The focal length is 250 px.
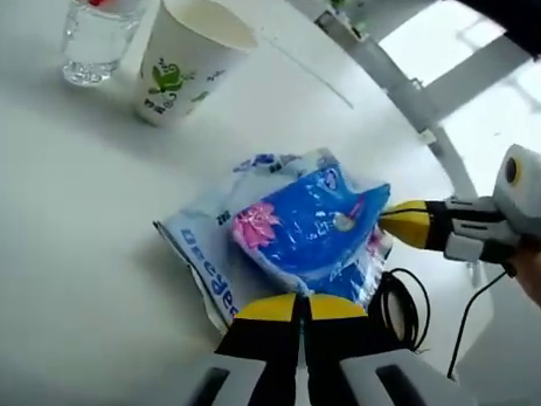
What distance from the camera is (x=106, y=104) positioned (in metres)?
0.139

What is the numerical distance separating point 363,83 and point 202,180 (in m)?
0.831

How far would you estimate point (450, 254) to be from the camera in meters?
0.161

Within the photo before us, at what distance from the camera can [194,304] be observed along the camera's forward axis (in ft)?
0.421

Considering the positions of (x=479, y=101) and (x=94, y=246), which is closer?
(x=94, y=246)

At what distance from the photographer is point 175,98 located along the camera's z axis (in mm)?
142

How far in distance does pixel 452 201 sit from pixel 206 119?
24.5 cm

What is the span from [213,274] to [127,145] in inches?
3.92

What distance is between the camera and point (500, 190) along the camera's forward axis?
15.2 cm

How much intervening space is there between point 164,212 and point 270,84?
0.770ft

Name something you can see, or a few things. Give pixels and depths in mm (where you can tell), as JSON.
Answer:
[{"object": "blue-and-white plastic tissue pack", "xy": [299, 229], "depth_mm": 160}, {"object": "paper cup", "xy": [182, 59], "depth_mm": 115}, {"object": "black cable", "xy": [407, 305]}, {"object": "white table", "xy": [36, 229]}]

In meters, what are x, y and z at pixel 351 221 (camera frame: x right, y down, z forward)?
(0.059, 0.014, 0.175)

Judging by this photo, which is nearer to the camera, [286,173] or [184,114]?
[184,114]

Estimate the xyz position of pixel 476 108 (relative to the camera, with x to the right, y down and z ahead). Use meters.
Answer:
(2.229, -1.015, 1.857)

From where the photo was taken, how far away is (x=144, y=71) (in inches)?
5.03

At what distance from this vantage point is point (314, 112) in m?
0.349

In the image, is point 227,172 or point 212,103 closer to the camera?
point 227,172

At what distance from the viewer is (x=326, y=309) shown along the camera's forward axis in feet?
0.313
